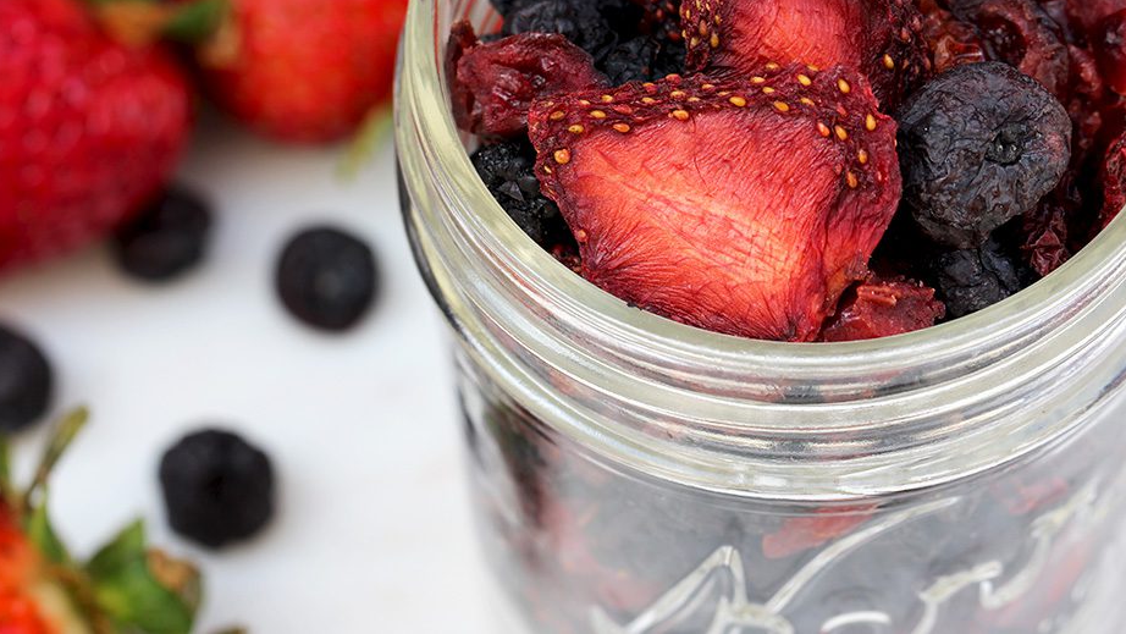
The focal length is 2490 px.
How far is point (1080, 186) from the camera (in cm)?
18.3
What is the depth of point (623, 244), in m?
0.17
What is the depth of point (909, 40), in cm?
17.6
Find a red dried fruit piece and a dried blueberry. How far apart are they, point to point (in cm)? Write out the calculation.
Red dried fruit piece: pixel (724, 194), depth ≈ 17.0 cm
Dried blueberry: pixel (980, 150), depth ≈ 16.7 cm
Gap in the image plane ≈ 1.7 cm
Depth gap = 17.0 − 16.7 = 0.3 cm
Distance = √(gap in the image plane² + depth gap²) = √(1.7² + 0.3²) = 1.7 cm
